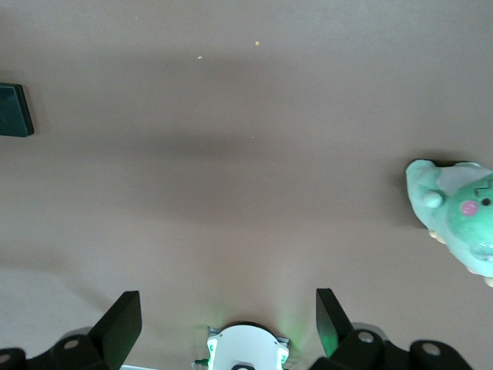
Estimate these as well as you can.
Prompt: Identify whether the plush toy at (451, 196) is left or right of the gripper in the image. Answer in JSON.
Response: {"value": "right"}

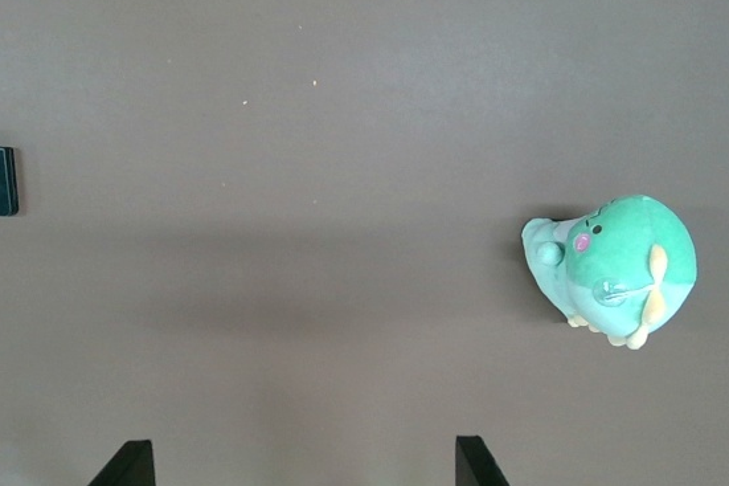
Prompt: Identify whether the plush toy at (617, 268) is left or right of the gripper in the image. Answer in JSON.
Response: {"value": "right"}

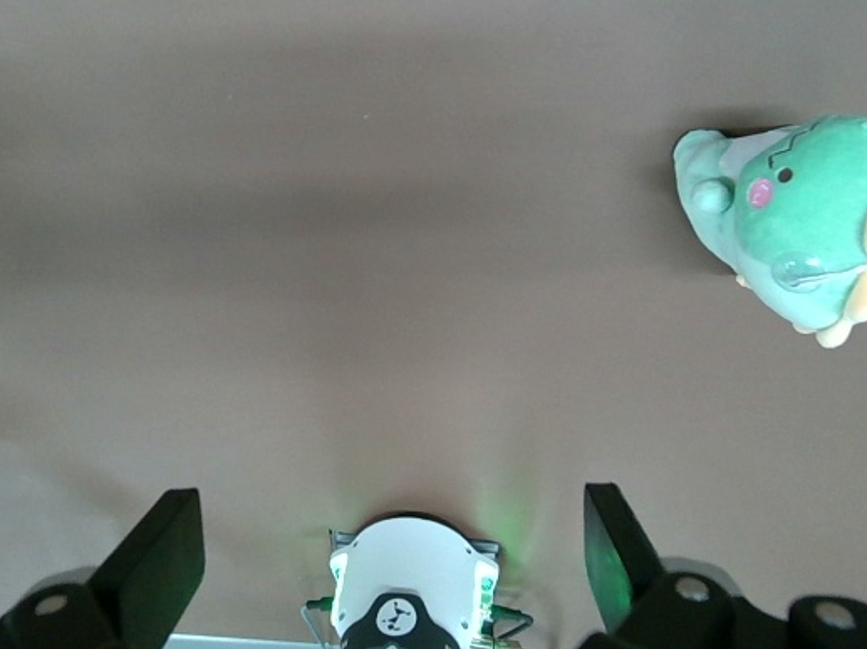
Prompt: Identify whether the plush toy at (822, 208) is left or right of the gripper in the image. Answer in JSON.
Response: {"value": "right"}

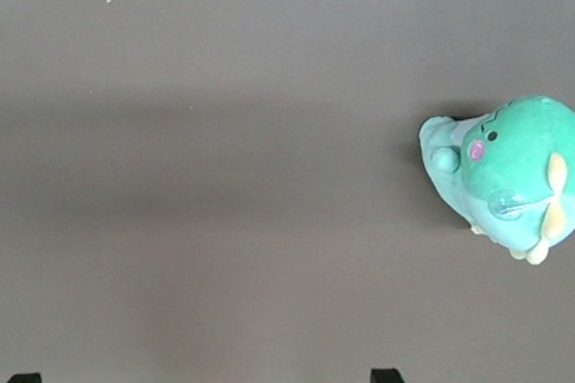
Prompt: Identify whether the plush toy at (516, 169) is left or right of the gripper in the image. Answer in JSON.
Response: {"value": "right"}

